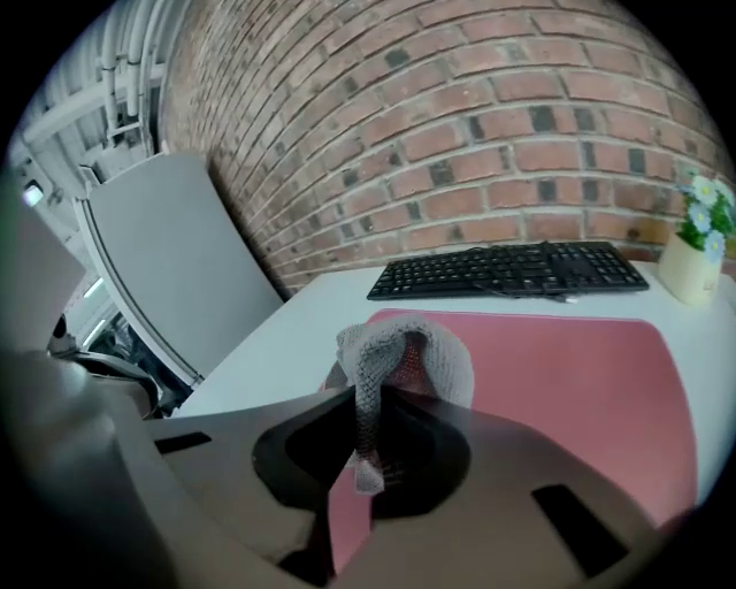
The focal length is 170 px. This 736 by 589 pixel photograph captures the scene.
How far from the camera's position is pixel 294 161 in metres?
0.363

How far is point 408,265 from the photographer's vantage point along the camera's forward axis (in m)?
0.332

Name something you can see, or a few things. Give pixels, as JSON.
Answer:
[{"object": "cloth", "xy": [406, 350]}]

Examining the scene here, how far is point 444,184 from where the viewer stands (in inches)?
10.36

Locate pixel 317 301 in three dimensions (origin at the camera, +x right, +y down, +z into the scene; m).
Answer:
(-0.124, 0.007, 0.409)

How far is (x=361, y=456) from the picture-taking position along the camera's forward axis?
0.090m

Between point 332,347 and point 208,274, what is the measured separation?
0.640 meters

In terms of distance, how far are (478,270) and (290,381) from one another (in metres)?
0.320

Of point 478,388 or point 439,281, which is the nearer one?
point 478,388

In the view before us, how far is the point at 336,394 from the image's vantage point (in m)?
0.089

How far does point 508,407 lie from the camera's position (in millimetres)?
104

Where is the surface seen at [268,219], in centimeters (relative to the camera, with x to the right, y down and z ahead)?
(-37.7, -30.0, 56.3)

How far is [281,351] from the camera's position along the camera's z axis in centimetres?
29.7

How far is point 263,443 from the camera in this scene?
0.133 ft

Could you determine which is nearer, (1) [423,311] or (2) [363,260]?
(1) [423,311]

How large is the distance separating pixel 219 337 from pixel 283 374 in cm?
55.3

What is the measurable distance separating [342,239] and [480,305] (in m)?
0.381

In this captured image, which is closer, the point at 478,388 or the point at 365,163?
the point at 478,388
